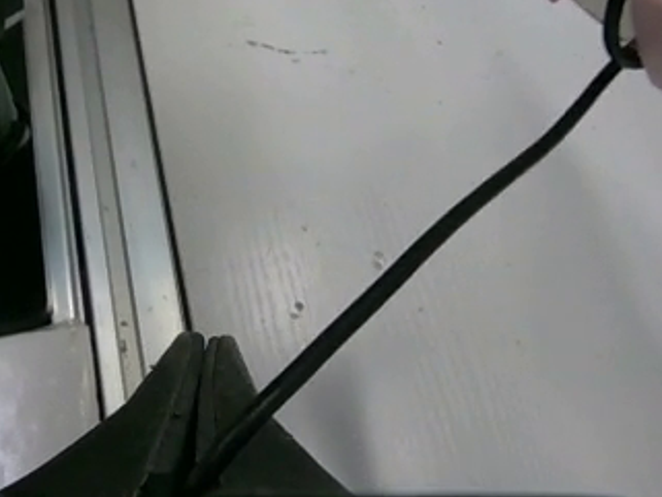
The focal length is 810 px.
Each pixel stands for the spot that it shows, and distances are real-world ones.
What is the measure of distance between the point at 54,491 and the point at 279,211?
28.9 cm

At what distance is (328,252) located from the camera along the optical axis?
0.352m

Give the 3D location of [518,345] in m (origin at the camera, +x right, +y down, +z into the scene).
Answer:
(0.075, 0.039, 0.338)

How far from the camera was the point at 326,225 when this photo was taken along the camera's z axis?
1.176 ft

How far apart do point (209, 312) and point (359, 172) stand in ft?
0.314

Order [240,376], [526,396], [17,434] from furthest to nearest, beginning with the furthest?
1. [526,396]
2. [17,434]
3. [240,376]

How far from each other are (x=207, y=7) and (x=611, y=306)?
0.242 m

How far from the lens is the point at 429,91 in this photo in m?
0.397

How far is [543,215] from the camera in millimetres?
369

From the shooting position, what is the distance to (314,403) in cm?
32.1

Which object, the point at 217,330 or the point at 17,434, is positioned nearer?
the point at 17,434

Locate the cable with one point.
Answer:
(446,225)

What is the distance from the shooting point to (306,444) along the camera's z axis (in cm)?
31.3

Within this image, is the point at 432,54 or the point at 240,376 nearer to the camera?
the point at 240,376

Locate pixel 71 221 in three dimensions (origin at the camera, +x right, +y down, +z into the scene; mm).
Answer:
(-117, -12, 353)

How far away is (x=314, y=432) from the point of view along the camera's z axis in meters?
0.315

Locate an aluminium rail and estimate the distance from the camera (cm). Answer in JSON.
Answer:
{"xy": [97, 133], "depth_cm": 38.1}

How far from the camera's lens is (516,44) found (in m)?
0.414

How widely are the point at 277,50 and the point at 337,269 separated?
0.124m
